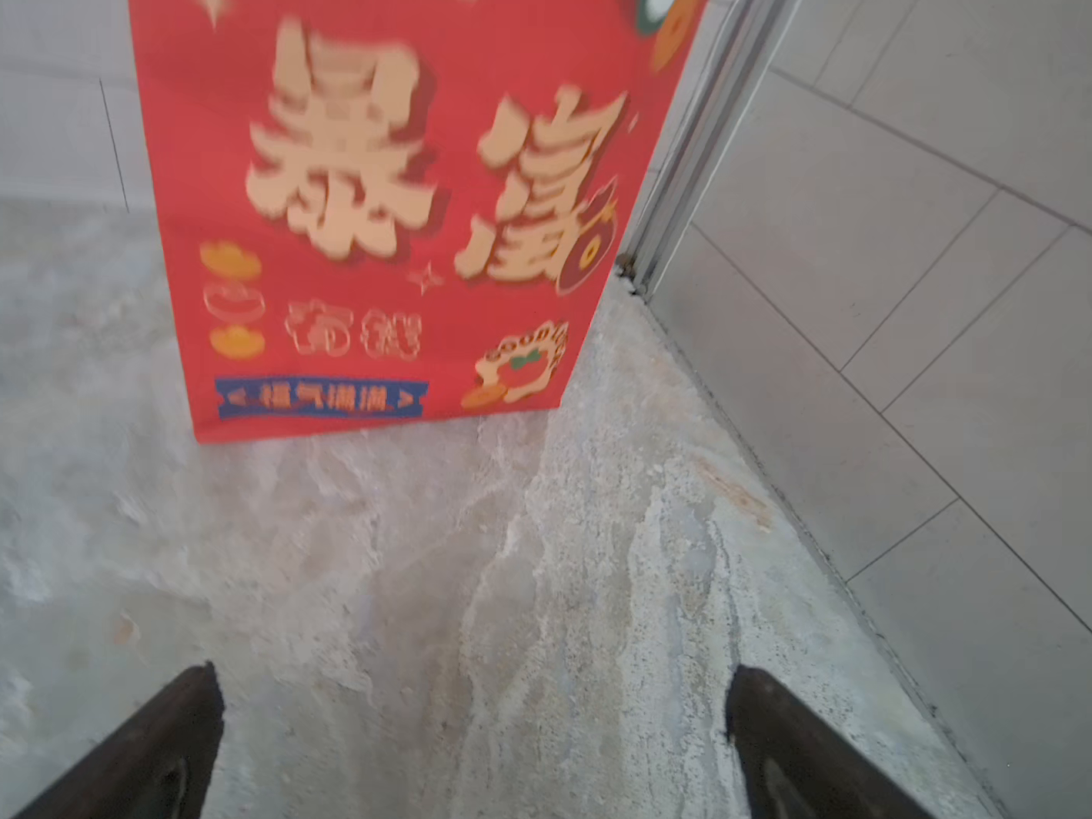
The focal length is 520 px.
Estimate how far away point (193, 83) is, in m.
0.157
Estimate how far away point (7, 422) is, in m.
0.243
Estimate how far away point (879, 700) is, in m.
0.245
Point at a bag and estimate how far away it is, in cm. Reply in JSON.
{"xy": [411, 73], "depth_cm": 16.9}
